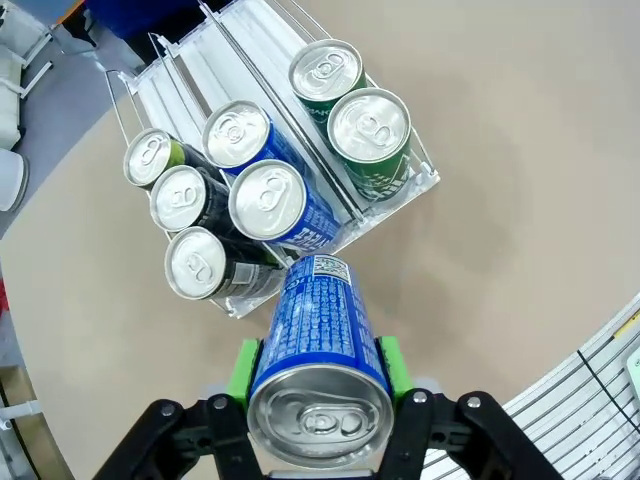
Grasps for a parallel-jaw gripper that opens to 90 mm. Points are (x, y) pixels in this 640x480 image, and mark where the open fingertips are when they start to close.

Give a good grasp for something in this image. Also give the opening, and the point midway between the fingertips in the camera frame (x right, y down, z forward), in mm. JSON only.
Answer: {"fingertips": [[316, 166], [402, 95]], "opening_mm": 81, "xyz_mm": [27, -80, 244]}

